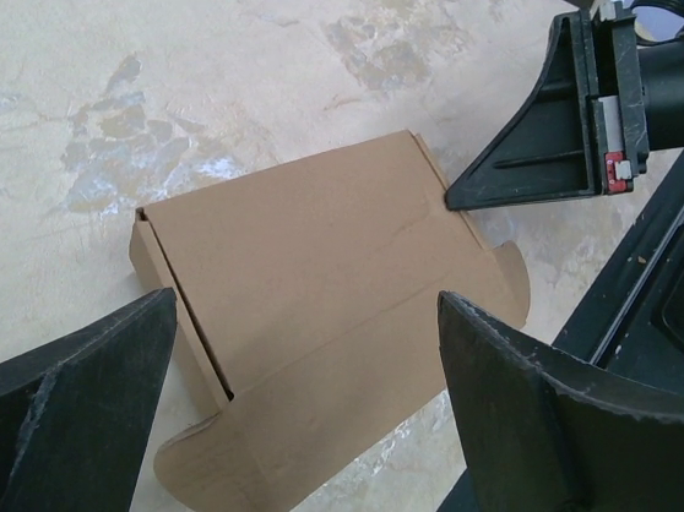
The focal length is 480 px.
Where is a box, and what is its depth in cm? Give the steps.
Location: (308, 266)
Opposite edges: (279, 167), (364, 449)
Size in the image = √((364 − 279)² + (449 − 167)²) = 295 px
Real size ≈ 14.0 cm
Distance = focal length × real size / size in the image = 480 × 14.0 / 295 = 22.8 cm
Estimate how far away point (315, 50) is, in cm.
37.1
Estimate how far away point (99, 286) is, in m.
0.256
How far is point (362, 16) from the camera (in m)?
0.403
